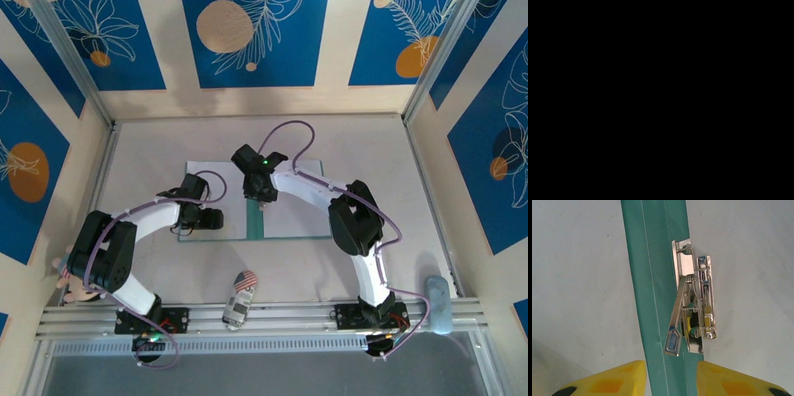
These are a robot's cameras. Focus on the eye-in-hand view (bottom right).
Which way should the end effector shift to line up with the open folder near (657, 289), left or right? left
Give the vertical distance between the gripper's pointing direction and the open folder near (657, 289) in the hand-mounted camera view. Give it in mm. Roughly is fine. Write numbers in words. seventeen millimetres up
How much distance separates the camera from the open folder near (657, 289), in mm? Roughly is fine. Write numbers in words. one hundred fifty-four millimetres
